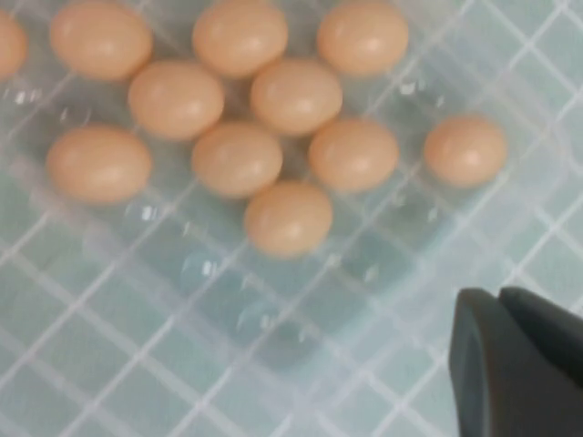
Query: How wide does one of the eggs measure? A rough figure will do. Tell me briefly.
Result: roughly 5cm
